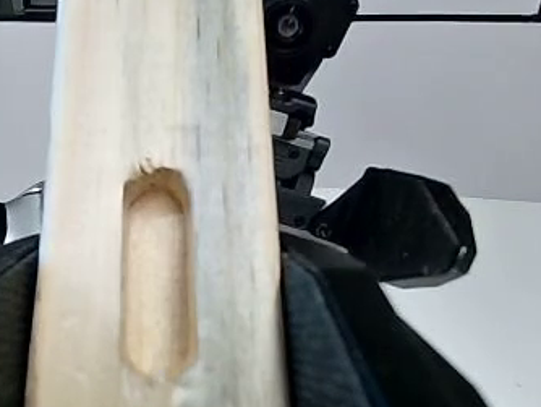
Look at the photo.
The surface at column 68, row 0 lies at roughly 3.7 in from the camera.
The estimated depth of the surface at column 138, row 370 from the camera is 2.9 in.
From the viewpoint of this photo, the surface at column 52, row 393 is 2.7 in away.
